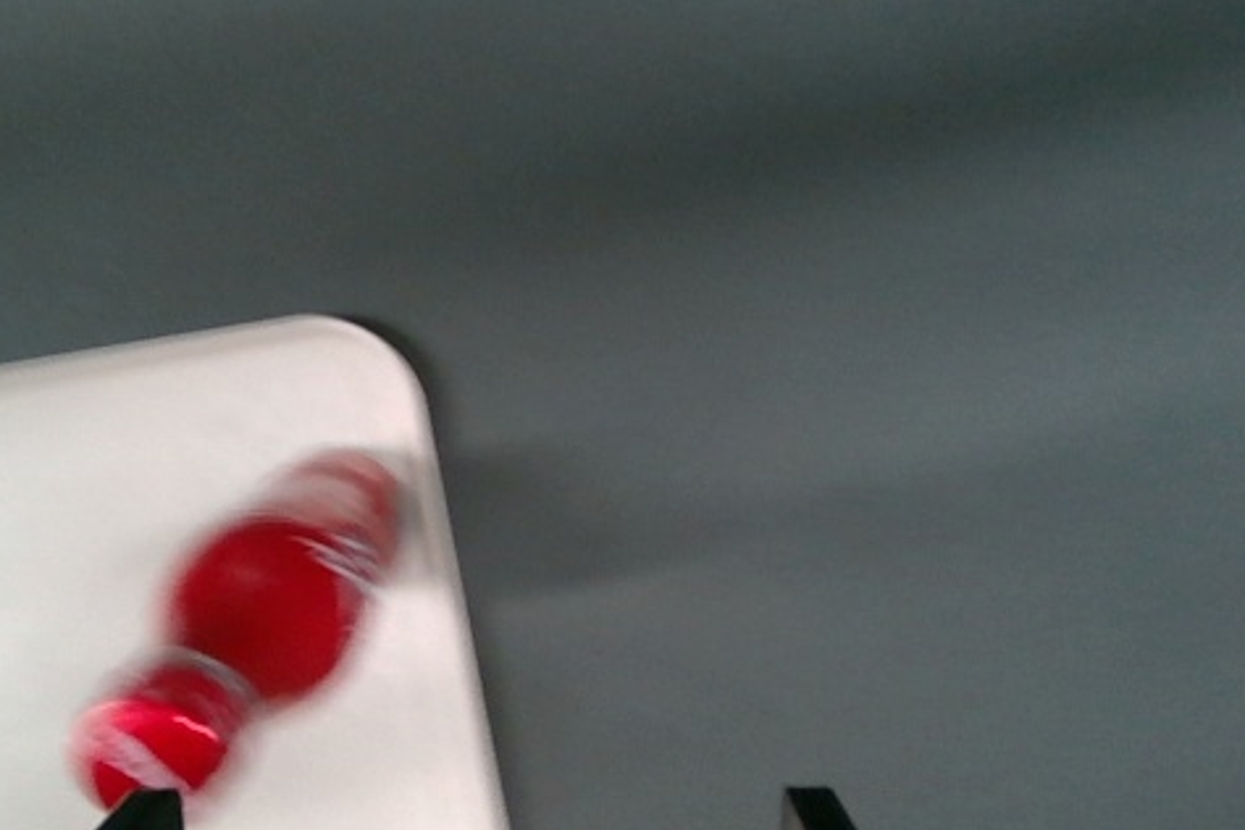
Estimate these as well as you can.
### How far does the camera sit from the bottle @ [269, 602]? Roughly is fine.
Close to 25 centimetres.

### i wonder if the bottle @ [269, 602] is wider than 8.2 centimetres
No

